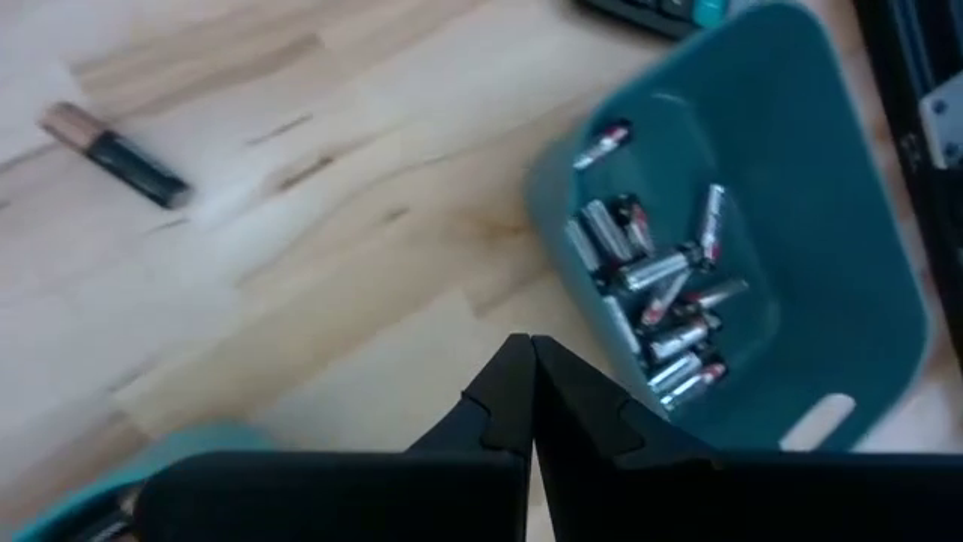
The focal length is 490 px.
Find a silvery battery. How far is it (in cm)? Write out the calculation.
Location: (610, 235)
Edges: (590, 204), (626, 263)
Size in the image = √((626 - 590)² + (263 - 204)²) = 69 px
True size ≈ 3.7 cm
Distance = focal length · true size / size in the image = 490 · 3.7 / 69 = 26.3 cm
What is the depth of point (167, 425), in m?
0.20
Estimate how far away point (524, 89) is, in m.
0.24
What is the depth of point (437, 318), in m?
0.24
